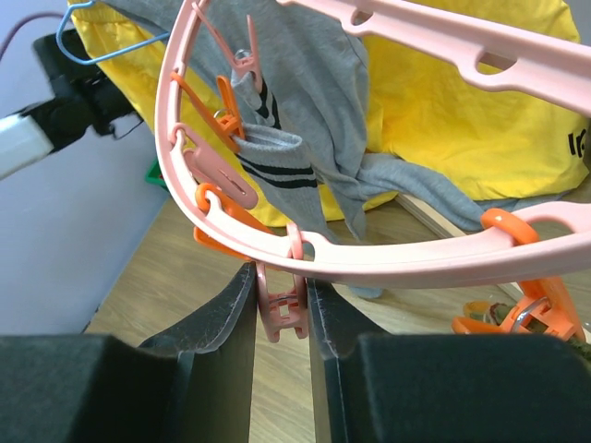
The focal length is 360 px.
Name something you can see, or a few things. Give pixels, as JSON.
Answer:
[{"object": "hanger", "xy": [387, 262]}, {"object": "pink clip", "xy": [283, 312]}]

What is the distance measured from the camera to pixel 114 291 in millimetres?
774

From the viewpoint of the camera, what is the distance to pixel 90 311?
79.8cm

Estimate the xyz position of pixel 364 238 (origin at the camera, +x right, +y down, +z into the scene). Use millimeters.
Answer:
(98, 22, 538)

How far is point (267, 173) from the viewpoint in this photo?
28.7 cm

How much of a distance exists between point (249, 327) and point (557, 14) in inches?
18.09

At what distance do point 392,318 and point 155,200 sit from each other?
0.654m

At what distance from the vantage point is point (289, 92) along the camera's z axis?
40.3cm

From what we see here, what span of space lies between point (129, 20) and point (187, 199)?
31.1cm

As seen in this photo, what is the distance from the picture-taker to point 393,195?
1.716 feet

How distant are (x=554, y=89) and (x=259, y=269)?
0.338 ft

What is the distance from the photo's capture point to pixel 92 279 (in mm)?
792

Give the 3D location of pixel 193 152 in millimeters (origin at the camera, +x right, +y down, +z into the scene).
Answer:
(-55, -37, 189)

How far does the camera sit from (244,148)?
254 mm

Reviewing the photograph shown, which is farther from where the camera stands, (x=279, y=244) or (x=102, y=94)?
(x=102, y=94)

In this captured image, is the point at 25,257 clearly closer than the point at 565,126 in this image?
No

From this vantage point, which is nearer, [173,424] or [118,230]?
[173,424]

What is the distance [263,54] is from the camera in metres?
0.364
